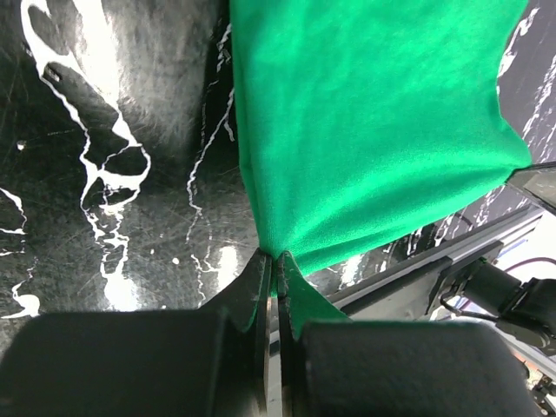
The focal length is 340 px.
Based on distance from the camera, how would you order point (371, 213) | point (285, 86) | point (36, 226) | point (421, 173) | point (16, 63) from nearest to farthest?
point (16, 63) < point (36, 226) < point (285, 86) < point (371, 213) < point (421, 173)

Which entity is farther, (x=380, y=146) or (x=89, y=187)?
(x=380, y=146)

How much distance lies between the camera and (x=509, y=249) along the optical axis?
2.123ft

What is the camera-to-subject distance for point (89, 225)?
14.0cm

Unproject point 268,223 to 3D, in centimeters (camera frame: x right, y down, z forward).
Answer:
(-0.4, 0.5, 14.5)

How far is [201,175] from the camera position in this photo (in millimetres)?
162

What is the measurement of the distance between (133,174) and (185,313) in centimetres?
12.1

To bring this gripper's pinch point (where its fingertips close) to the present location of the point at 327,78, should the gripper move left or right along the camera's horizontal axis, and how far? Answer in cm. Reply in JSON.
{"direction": "right", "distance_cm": 2.6}

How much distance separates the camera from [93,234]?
0.469 ft

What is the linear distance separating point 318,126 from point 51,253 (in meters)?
0.13

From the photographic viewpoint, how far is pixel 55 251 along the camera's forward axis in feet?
0.45

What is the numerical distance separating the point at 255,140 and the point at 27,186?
8.9 cm

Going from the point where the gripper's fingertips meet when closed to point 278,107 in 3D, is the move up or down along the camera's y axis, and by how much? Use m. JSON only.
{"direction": "up", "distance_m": 0.068}

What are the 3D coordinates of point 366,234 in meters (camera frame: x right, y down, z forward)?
(0.048, 0.012, 0.185)

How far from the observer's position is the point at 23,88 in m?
0.11

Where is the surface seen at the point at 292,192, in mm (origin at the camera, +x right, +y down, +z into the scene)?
(6, -9, 158)

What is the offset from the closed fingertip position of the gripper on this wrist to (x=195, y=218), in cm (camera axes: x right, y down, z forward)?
(-4.0, -1.6, 2.2)

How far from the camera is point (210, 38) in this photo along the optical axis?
0.443 feet

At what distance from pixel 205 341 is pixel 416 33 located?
8.67 inches

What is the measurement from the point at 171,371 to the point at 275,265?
0.09 metres

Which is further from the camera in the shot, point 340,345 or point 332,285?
point 332,285

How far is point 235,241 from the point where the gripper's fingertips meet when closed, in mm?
52

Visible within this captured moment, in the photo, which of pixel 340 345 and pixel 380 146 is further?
pixel 380 146

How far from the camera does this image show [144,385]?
0.098 feet

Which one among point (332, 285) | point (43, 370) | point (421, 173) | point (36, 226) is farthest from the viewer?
point (332, 285)

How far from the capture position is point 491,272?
1.585 ft
